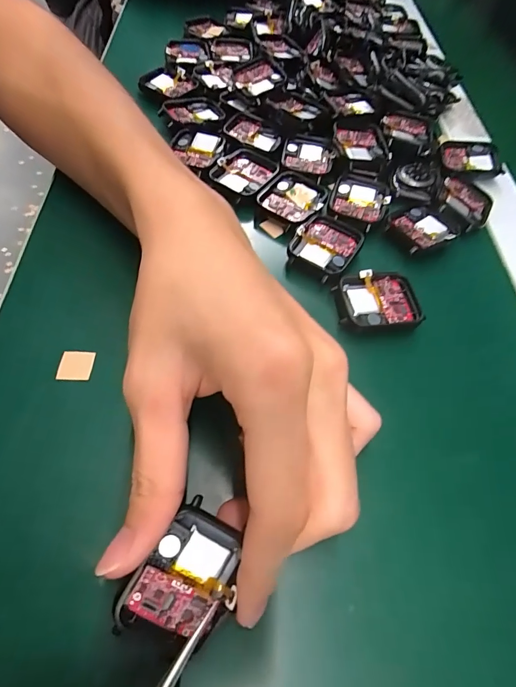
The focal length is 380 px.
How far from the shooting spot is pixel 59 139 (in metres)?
0.216

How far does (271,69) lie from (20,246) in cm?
114.2

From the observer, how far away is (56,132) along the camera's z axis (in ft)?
0.706

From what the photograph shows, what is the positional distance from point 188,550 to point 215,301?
0.291 feet

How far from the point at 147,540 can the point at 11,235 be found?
1329 millimetres

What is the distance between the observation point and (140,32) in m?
0.465

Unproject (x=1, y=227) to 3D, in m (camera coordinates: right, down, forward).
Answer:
(-0.812, -0.367, 1.189)

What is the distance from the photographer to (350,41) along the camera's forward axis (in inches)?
13.15

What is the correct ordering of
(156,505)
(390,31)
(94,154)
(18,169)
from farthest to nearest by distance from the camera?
1. (18,169)
2. (390,31)
3. (94,154)
4. (156,505)

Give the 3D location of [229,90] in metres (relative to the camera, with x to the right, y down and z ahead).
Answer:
(-0.022, -0.203, 0.301)

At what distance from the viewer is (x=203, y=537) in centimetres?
13.5

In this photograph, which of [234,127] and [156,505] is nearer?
[156,505]

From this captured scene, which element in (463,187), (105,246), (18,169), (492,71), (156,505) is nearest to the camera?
(156,505)

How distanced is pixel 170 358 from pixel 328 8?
1.470ft

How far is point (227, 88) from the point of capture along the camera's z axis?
0.992ft

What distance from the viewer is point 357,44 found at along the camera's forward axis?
0.331 m

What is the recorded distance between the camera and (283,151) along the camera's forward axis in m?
0.269

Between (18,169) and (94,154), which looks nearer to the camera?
(94,154)

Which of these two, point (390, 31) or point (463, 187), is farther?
point (390, 31)

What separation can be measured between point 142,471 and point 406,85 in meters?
0.328

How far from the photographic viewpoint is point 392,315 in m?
0.207

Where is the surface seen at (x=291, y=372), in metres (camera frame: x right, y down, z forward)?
(0.010, 0.008, 0.112)

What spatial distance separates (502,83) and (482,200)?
1.359m
